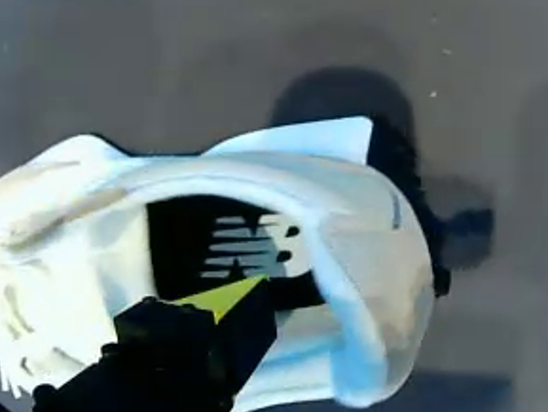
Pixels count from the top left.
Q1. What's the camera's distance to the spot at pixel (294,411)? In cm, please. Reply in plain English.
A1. Looks like 23.7 centimetres.

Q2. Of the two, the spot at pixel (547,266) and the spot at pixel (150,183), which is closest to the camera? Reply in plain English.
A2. The closer one is the spot at pixel (150,183).

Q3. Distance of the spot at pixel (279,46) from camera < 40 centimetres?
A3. Yes

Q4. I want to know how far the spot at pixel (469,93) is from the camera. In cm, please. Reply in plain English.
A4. The spot at pixel (469,93) sits about 17.1 centimetres away.

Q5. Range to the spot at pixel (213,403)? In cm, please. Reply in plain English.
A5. About 8.0 centimetres.

